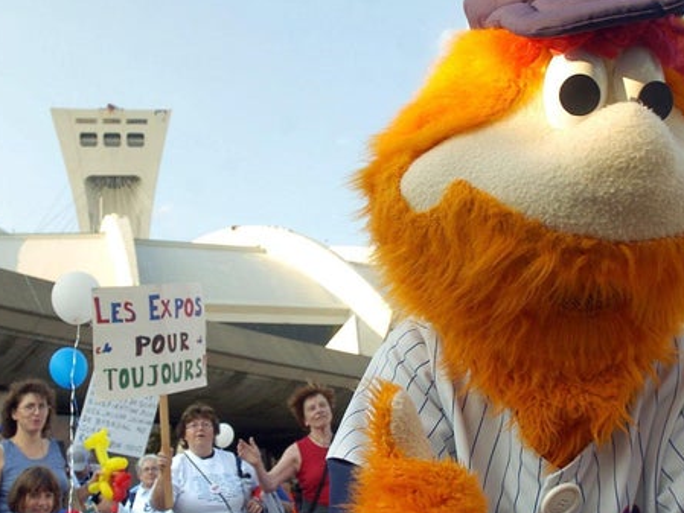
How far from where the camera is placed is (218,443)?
14.2m

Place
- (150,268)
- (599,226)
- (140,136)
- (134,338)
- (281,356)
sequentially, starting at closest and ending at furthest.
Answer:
(599,226) → (134,338) → (281,356) → (150,268) → (140,136)

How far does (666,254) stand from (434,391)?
0.54 m

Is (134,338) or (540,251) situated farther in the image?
(134,338)

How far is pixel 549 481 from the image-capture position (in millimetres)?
2175

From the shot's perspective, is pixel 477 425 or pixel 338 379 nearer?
pixel 477 425

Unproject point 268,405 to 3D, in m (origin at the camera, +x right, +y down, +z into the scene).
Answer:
(-1.23, 2.50, 19.11)

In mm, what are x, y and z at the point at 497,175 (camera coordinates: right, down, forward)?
(282, -146, 2083)

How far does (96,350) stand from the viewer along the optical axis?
7104 millimetres

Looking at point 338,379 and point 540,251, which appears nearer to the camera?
point 540,251

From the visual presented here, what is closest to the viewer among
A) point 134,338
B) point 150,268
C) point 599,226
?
point 599,226

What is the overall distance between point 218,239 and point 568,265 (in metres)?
57.5

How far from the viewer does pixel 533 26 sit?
212cm

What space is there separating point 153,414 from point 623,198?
6.59 meters

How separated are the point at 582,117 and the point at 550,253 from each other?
268 millimetres

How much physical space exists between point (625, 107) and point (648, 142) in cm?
8

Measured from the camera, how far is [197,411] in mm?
7470

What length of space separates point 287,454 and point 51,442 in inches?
67.2

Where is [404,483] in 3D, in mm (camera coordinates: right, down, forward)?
(113, 411, 2062)

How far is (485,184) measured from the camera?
82.2 inches

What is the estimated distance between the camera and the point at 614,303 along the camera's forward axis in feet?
7.09

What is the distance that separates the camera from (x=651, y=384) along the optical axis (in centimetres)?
227

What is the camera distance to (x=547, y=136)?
2107mm
